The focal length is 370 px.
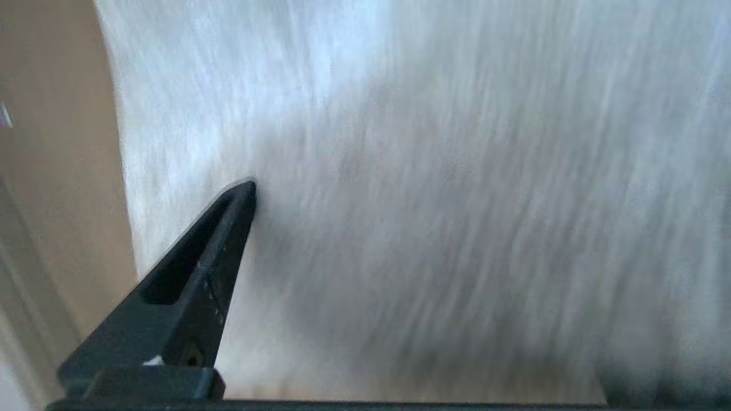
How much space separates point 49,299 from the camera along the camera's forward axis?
1.477ft

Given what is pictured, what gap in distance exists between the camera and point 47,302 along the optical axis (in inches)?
17.66

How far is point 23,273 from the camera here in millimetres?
451

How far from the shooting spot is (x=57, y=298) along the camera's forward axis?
0.454 m
